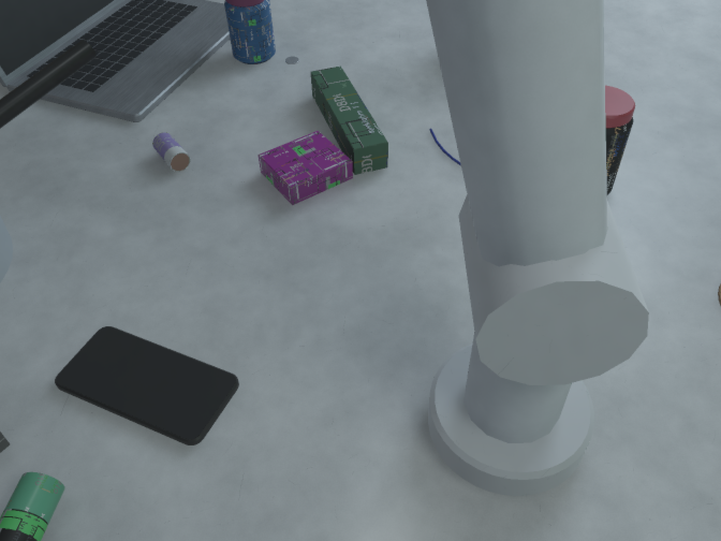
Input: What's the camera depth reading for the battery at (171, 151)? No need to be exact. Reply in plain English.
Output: About 32 inches from the camera.
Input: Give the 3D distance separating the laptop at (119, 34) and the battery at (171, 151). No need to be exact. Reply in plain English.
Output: Just about 13 inches.
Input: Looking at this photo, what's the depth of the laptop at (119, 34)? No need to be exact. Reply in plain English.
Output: Roughly 41 inches.
